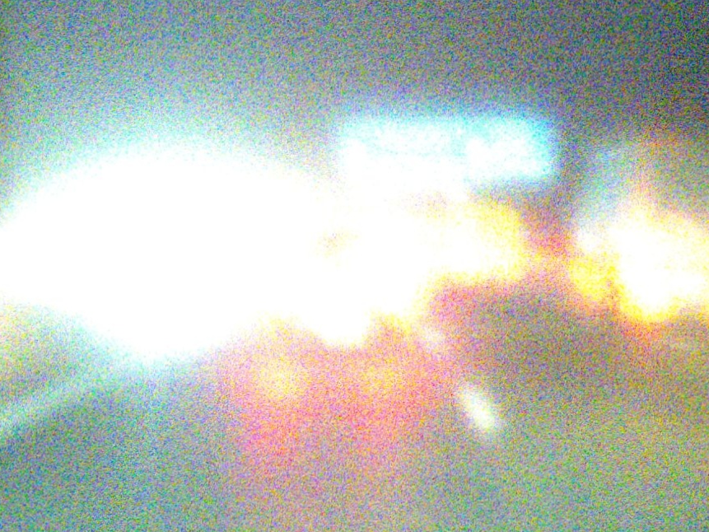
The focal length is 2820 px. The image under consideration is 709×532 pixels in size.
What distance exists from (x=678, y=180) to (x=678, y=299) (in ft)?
8.69

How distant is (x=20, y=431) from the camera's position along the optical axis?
2259 centimetres

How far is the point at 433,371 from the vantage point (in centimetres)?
3430

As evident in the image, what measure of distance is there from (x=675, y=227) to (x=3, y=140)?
87.3 ft

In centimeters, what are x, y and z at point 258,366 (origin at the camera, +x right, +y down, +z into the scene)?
(-117, 121, 3431)

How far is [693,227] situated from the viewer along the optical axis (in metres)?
63.0

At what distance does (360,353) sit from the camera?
1345 inches

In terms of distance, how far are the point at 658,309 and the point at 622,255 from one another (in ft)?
4.72

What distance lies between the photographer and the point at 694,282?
63237 mm

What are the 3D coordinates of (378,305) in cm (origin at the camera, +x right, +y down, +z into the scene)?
(28, 48, 3406)

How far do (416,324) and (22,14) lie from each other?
28.4 feet

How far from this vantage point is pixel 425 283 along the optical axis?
34.3 metres

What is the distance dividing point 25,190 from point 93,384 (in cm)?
1130

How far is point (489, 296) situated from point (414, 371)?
4.18ft

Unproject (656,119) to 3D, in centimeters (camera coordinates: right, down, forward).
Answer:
(676, -326, 6307)

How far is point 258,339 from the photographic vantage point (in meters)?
34.1

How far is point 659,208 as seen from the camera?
63.0m

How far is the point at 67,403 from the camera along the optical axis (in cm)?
2521
